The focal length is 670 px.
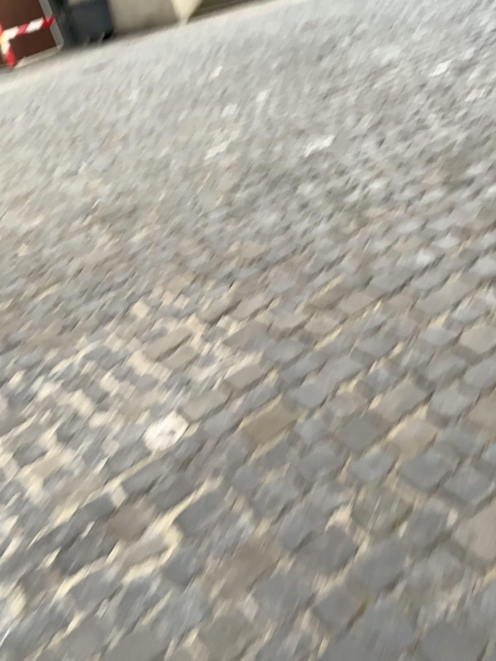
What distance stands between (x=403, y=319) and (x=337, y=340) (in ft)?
0.81

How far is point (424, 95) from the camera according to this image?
4.70 meters

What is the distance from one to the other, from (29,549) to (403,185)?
2.41 meters

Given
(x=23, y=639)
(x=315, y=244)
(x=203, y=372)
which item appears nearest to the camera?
(x=23, y=639)

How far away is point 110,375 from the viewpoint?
8.86 feet

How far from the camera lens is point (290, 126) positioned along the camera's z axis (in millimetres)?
4967

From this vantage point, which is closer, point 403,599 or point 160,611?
point 403,599

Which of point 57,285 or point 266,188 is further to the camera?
point 266,188

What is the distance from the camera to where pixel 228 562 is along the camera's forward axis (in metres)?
1.73

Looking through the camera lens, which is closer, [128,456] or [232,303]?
[128,456]

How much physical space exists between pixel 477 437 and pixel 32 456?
1533 millimetres

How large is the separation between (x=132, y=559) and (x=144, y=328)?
1266 mm

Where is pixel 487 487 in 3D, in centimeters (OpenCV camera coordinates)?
(61, 40, 167)

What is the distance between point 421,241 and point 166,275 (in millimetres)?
1243

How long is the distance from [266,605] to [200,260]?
79.9 inches

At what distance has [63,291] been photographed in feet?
11.6

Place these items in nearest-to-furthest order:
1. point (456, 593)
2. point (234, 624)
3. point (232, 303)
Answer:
point (456, 593) → point (234, 624) → point (232, 303)

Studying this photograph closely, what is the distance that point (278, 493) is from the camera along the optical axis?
6.14 feet

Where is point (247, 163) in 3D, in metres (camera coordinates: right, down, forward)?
(0.00, -1.11, 4.45)

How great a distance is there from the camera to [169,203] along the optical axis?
4.22 m

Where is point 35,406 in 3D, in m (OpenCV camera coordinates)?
(-0.85, 0.30, 2.70)

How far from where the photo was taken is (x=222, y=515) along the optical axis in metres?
1.87

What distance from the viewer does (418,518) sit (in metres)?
1.66
